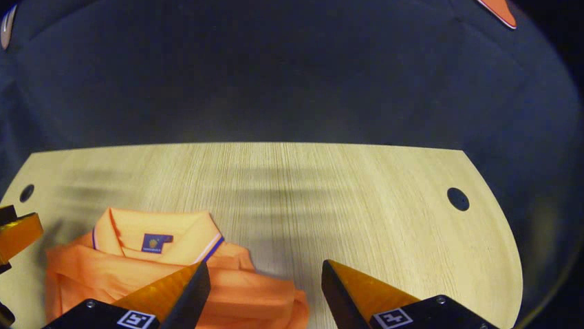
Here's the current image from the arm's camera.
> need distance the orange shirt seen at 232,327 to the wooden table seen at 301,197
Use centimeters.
Estimated: 19.7 cm.
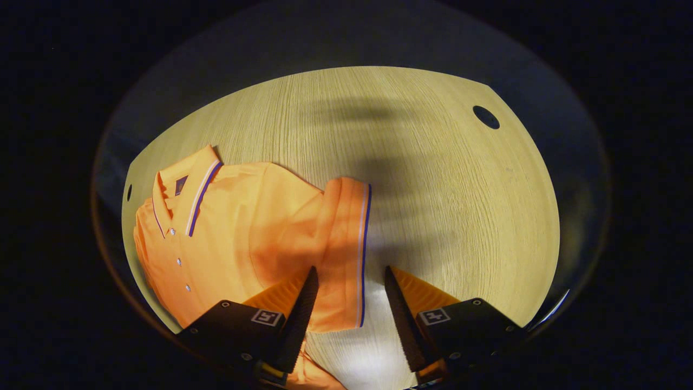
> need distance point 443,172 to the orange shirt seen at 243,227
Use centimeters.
Estimated: 19.8 cm.
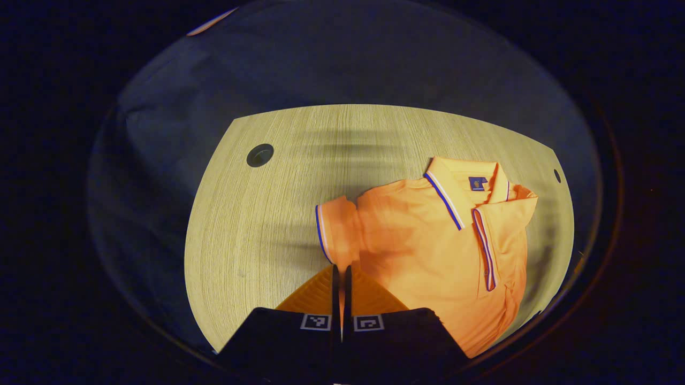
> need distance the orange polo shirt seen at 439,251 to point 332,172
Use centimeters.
Estimated: 20.0 cm.
